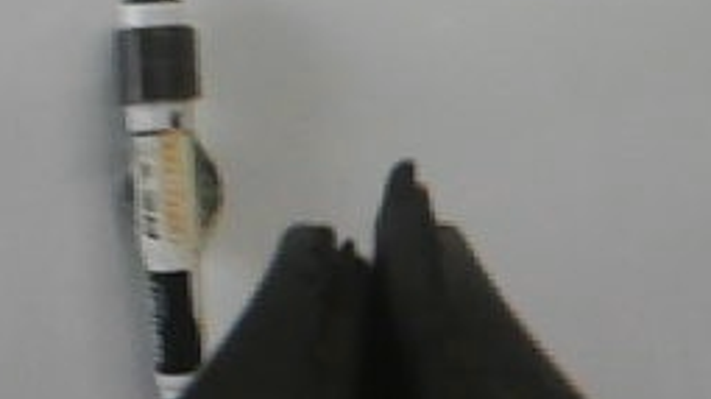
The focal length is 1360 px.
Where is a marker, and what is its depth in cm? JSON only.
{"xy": [174, 185], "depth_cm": 39.4}
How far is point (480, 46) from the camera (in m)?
0.425
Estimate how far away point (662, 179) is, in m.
0.429
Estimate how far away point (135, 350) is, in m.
0.416
